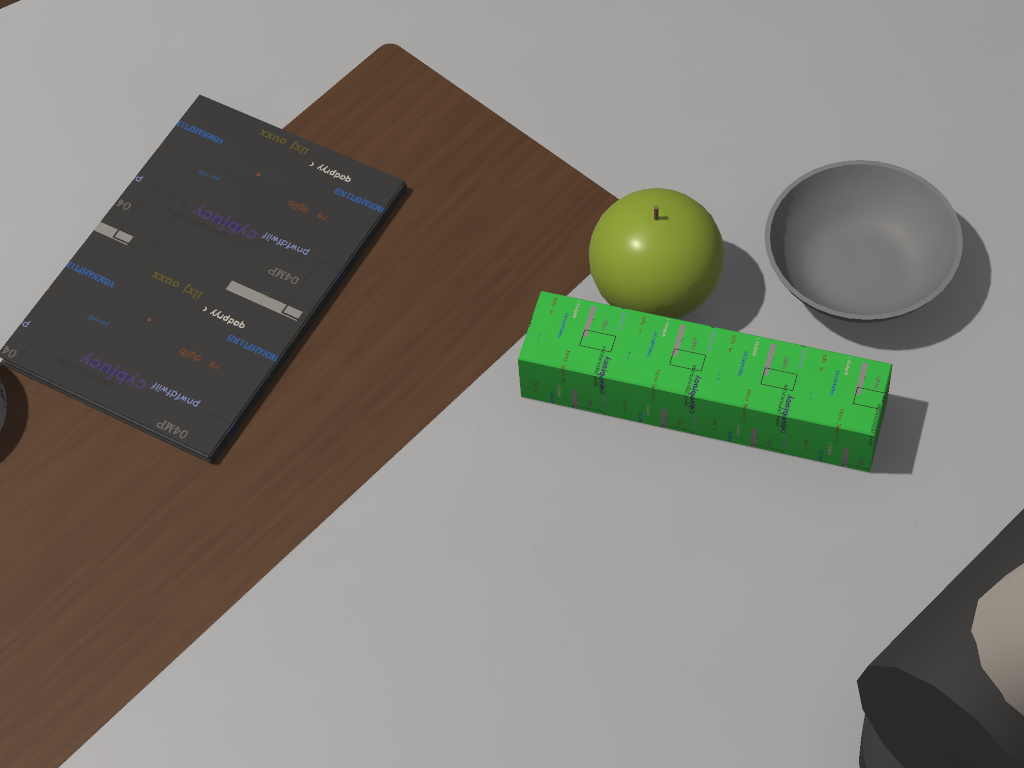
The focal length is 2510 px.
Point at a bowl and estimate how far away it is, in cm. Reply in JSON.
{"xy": [863, 240], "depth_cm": 143.7}
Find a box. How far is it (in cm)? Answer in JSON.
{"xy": [705, 380], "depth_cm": 134.9}
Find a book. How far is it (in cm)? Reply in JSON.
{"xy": [203, 277], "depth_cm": 144.0}
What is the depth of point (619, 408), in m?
1.376
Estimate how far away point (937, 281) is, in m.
1.400
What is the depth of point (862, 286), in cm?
142.0
